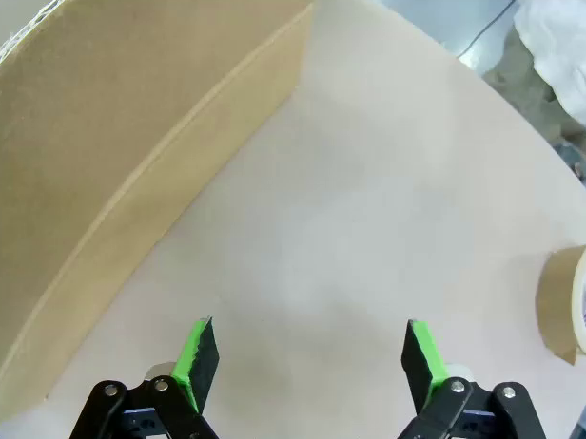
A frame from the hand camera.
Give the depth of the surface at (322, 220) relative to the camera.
Close to 26.4 cm.

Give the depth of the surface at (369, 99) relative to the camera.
Close to 29.0 cm.

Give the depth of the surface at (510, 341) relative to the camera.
Close to 26.2 cm.

